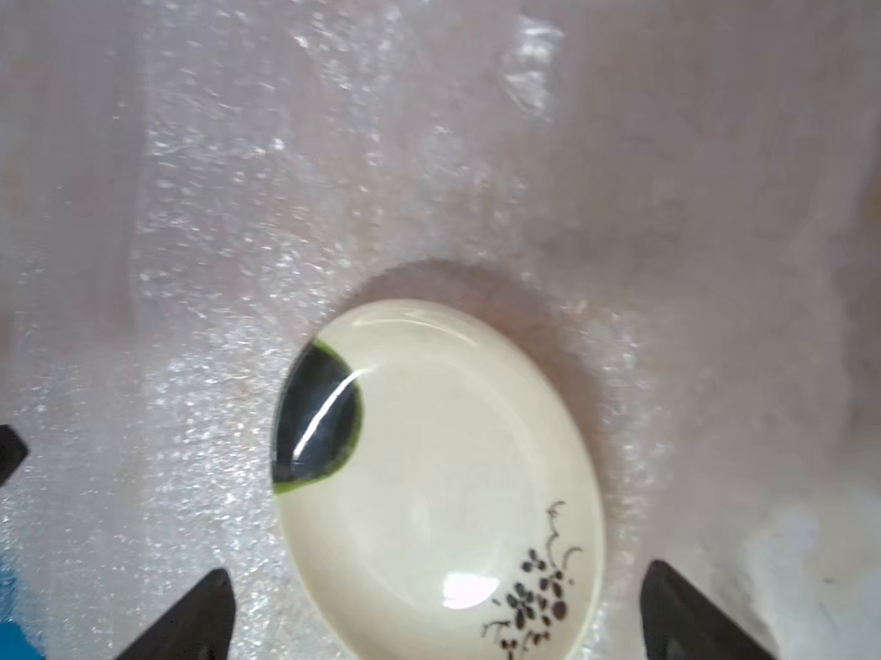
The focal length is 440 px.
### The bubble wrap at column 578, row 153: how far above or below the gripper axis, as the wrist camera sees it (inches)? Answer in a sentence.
Moving 3.1 inches up aligns it.

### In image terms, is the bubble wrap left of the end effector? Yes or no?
No

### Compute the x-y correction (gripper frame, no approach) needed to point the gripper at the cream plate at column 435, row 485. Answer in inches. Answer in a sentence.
Go 0.1 inches right and 1.7 inches down.

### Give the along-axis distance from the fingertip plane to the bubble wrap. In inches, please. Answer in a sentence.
I'd say 4.0 inches.

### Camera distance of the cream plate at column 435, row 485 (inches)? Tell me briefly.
Estimated at 7.3 inches.

